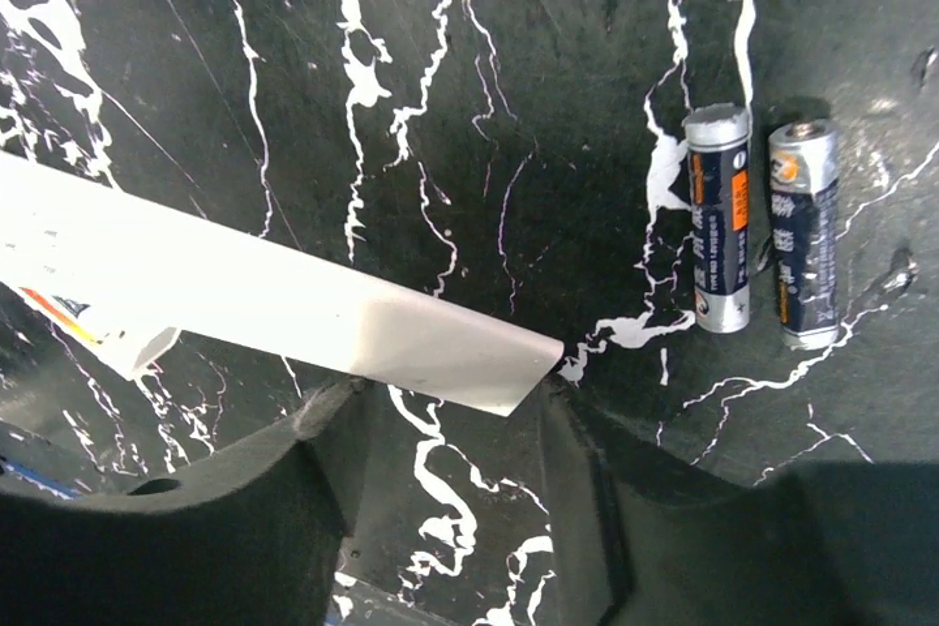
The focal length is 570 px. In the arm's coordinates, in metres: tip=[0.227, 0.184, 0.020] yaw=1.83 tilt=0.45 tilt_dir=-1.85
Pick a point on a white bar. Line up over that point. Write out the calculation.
White bar: at (133, 254)
Going straight down, the gripper lands at: (469, 359)
Error right in the image ~ -0.045 m
Error up in the image ~ 0.051 m
Image right, in the arm's axes = (cos(yaw), sin(yaw)) = (cos(1.83), sin(1.83)) = (-0.256, 0.967)
Image up, in the arm's axes = (-sin(yaw), cos(yaw)) = (-0.967, -0.256)
Move = error right * image right + error up * image up = -0.045 * (-0.256, 0.967) + 0.051 * (-0.967, -0.256) = (-0.038, -0.057) m
Goal = tip + move = (0.227, 0.184) + (-0.038, -0.057) = (0.189, 0.127) m
Distance to move = sqrt((-0.038)**2 + (-0.057)**2) = 0.069 m
Lined up before the move (within 0.02 m)? 0.069 >= 0.02, so no
